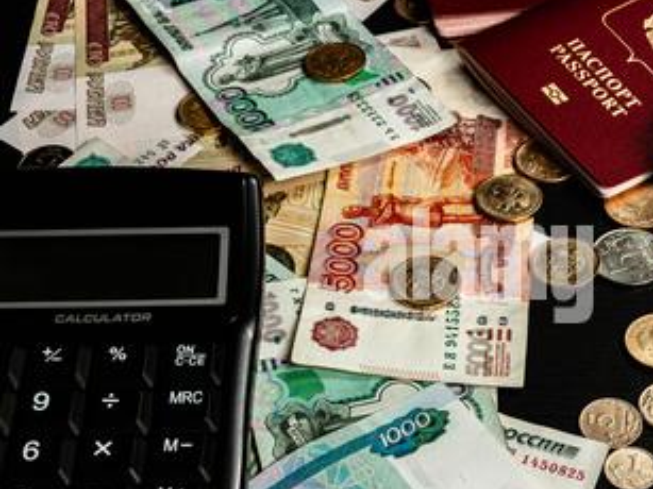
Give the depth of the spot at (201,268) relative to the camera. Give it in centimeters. Around 57.9cm
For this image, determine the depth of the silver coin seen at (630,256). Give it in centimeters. Around 62.3cm
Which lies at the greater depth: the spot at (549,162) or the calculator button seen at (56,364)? The spot at (549,162)
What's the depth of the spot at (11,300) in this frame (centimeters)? Around 56.9cm
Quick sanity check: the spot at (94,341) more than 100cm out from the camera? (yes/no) No
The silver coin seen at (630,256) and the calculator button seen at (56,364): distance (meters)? Around 0.181m
